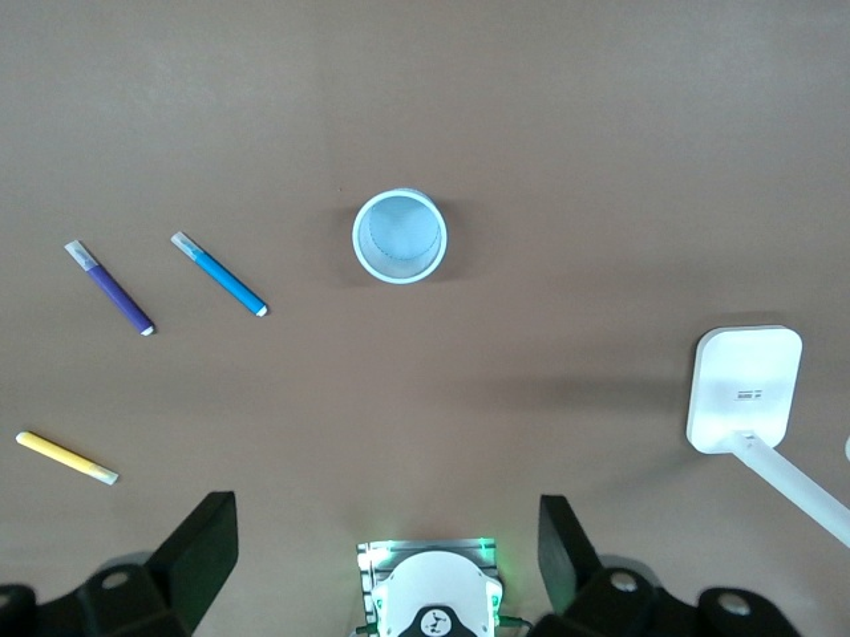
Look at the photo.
Q1. From the camera, how far is the pale blue cup? Round it. Answer 'absent' if you can't see it.
A1. Somewhere near 23 inches.

